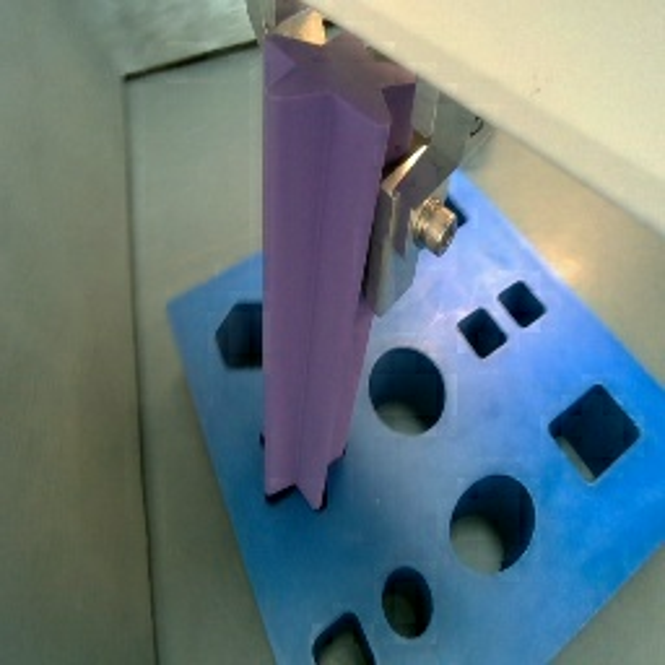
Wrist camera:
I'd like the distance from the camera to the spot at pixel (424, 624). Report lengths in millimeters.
192 mm

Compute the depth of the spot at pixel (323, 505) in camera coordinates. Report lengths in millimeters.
201 mm

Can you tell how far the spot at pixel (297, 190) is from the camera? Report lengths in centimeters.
10.8 cm

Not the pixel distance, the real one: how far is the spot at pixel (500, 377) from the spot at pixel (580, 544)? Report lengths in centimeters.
7.2 cm

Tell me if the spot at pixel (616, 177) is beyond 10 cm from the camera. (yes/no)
No

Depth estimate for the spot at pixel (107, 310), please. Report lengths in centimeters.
30.0 cm

